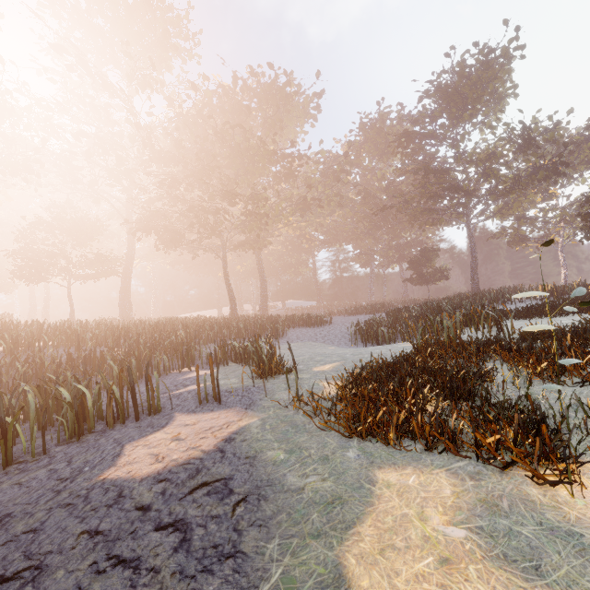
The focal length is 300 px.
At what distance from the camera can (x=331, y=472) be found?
11.2 feet

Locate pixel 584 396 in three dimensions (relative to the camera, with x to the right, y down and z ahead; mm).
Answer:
(4515, 1586, 4594)

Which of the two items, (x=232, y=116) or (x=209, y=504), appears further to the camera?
(x=232, y=116)

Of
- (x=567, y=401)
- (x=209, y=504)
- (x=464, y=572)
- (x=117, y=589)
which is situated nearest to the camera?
(x=464, y=572)

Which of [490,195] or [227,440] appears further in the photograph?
[490,195]

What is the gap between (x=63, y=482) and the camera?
161 inches

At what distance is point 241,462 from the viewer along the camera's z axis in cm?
394

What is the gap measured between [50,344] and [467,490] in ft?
67.8

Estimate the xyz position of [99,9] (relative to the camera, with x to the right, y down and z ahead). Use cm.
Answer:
(-2133, -3107, 3212)

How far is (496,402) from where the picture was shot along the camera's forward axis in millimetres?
4840

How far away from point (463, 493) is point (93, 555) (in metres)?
3.44

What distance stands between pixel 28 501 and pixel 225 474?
252 cm

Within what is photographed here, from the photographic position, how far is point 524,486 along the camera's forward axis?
111 inches

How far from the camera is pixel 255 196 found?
28812mm

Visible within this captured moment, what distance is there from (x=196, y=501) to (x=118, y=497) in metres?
1.08

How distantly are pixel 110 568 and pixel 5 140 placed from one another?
31.6 m

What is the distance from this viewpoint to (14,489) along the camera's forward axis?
4.08 meters

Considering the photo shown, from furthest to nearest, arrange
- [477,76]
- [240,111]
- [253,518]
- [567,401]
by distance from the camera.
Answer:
[240,111] → [477,76] → [567,401] → [253,518]

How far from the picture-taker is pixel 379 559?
2211mm

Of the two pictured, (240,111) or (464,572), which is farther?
(240,111)

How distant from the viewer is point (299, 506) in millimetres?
2910

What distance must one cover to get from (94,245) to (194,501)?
58376 mm

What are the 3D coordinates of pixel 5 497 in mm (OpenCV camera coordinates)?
(-3829, 2681, 3908)
